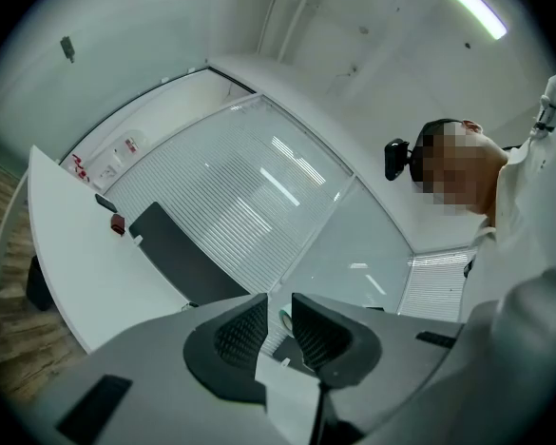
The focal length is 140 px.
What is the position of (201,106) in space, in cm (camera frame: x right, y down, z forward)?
(-80.9, -122.6, 116.5)

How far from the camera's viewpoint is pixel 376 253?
1.14 metres

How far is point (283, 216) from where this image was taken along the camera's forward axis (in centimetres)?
95.6

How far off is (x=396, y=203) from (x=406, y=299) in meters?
1.10

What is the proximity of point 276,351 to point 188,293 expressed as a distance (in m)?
0.62

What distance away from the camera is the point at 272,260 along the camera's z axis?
860mm

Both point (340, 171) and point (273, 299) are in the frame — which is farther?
point (340, 171)

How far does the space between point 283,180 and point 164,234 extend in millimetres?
844

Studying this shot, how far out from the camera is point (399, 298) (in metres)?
1.12

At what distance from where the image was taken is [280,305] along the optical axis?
2.635ft

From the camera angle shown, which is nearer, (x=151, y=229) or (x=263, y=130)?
(x=151, y=229)

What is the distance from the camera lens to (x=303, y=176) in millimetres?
1094

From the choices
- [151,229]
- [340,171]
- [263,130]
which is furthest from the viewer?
[340,171]

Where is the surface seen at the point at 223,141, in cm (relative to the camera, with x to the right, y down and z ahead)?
(-40.7, -61.2, 96.4)

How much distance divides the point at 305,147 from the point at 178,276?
1345 mm

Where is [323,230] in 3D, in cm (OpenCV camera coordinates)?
(33.3, 5.9, 101.9)

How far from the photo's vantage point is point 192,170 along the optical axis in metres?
0.84

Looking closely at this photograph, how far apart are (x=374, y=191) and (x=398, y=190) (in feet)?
1.74

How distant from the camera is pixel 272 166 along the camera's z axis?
102.9 centimetres

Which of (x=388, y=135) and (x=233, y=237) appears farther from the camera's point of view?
(x=388, y=135)

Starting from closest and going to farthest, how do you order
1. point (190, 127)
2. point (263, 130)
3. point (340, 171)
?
point (190, 127)
point (263, 130)
point (340, 171)

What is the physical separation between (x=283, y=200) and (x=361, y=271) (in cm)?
84.9

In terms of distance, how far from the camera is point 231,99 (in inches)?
46.63
